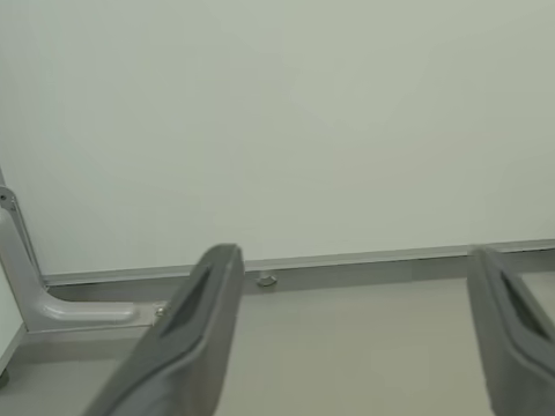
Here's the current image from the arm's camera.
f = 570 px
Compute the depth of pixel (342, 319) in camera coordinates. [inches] 35.7 inches.
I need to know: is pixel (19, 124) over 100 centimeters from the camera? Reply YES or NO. NO.
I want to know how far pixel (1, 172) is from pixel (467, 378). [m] 0.730 meters.
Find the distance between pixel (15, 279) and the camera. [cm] 79.4 centimeters.
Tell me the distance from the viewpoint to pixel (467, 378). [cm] 76.0 centimeters.
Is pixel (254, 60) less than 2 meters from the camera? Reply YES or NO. YES.
